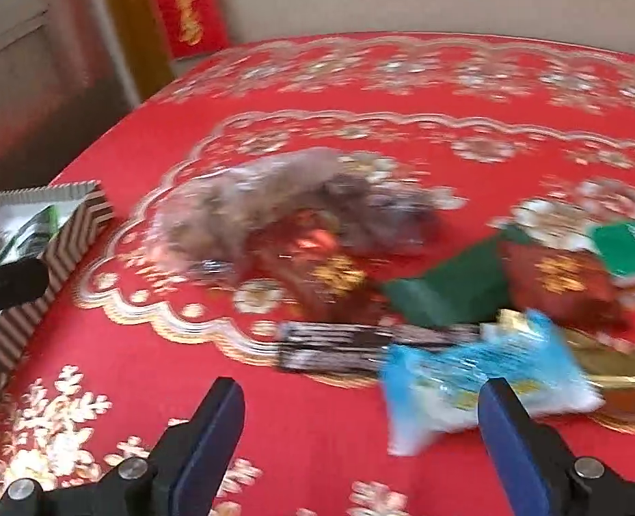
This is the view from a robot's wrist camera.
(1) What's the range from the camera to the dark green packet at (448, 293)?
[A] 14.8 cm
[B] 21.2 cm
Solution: B
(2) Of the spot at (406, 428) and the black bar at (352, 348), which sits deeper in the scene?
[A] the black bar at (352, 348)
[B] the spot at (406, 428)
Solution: A
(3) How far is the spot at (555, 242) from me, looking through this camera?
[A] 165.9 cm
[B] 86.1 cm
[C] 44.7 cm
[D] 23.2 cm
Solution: D
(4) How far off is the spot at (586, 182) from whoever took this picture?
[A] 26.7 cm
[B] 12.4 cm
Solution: A
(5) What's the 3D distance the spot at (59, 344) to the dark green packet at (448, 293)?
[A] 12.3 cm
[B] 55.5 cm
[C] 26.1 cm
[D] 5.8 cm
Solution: C
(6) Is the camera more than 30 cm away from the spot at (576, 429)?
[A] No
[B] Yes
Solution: A
